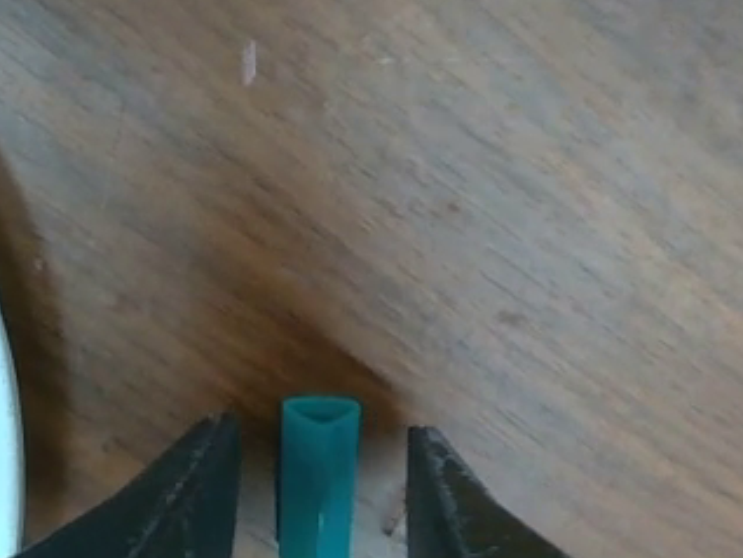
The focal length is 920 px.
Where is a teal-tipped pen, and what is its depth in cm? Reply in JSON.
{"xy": [319, 427], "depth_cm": 14.7}
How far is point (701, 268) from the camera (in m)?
0.158
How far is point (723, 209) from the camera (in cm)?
15.6
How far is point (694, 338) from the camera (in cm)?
16.1
